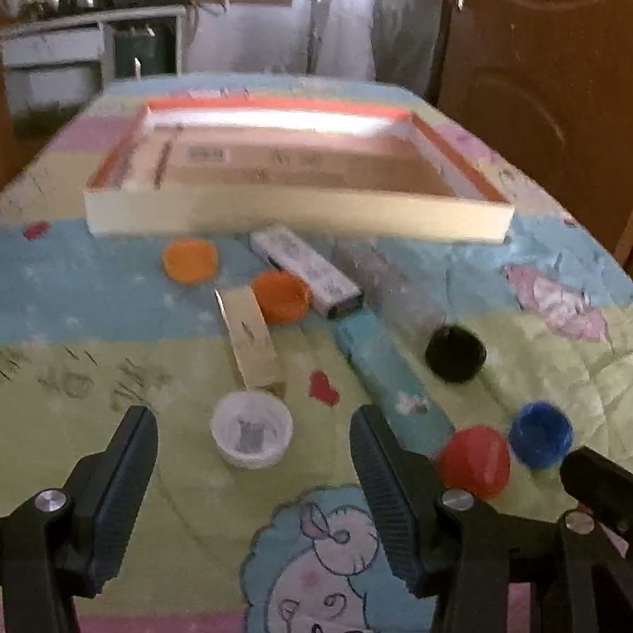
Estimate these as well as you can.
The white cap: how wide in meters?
0.032
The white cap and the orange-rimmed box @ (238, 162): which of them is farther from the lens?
orange-rimmed box
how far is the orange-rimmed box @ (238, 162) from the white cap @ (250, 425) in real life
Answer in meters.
0.253
